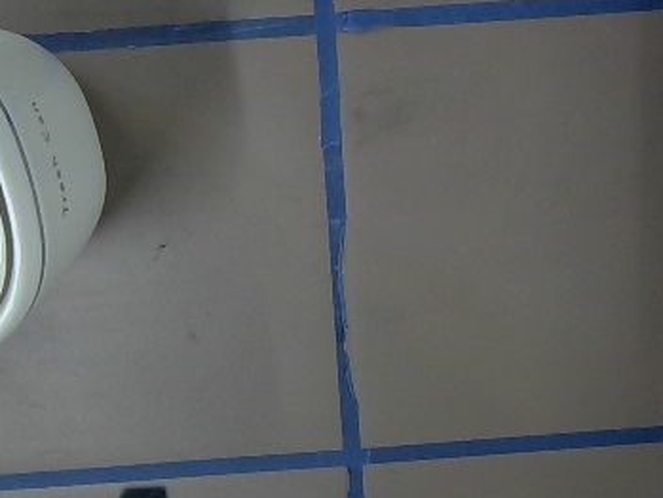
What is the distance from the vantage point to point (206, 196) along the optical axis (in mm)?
451

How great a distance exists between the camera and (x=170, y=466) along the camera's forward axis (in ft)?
1.629

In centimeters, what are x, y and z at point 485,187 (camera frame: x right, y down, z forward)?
(7.9, -3.2, 44.8)

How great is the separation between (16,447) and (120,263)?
0.400ft

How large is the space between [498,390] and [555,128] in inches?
5.74

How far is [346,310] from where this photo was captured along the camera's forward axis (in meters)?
0.469

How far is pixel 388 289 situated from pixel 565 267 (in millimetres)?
94

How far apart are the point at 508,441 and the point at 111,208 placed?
248 millimetres

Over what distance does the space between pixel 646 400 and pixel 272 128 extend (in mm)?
251

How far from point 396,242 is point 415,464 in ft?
0.420

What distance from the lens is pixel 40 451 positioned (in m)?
0.495

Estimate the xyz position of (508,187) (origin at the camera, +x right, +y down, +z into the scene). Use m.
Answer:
(0.091, -0.032, 0.447)

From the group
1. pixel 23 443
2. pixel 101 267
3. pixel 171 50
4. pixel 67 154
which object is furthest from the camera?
pixel 23 443

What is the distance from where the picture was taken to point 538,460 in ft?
1.615

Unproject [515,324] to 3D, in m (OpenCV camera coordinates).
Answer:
(0.098, 0.040, 0.469)

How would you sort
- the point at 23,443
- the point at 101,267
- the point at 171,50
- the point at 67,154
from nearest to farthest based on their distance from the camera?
the point at 67,154 → the point at 171,50 → the point at 101,267 → the point at 23,443

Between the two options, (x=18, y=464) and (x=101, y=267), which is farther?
(x=18, y=464)

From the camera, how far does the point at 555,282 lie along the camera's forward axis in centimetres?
46.2

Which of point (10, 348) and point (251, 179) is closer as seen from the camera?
point (251, 179)

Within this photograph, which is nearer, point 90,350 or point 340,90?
point 340,90

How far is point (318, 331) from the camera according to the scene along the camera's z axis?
47.2cm

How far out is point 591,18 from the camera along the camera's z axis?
16.60 inches

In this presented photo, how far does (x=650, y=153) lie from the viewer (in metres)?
0.441
